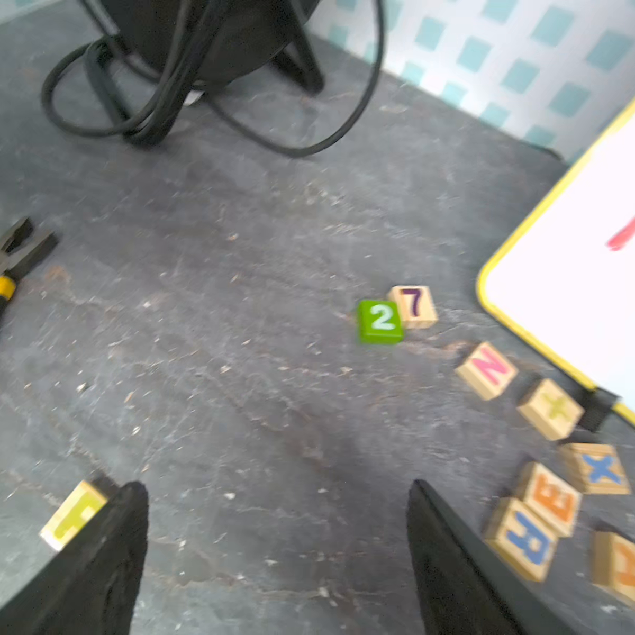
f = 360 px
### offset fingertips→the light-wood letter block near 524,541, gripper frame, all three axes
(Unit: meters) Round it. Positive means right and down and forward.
[0.15, 0.13, 0.07]

